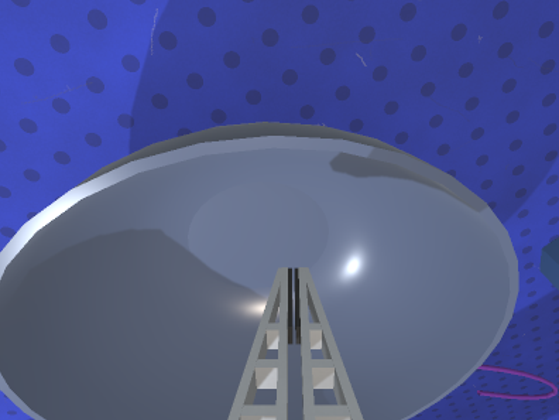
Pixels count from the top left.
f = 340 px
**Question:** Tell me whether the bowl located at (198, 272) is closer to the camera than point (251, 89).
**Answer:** no

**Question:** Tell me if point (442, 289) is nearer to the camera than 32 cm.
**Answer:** yes

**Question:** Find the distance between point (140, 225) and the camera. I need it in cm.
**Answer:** About 15.1 cm from the camera.

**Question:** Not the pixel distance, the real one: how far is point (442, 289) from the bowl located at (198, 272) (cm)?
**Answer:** About 12.0 cm, straight-line.

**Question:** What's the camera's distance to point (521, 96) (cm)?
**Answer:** The depth is 14.8 cm.

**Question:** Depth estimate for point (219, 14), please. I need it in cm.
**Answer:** Maybe 11.6 cm.

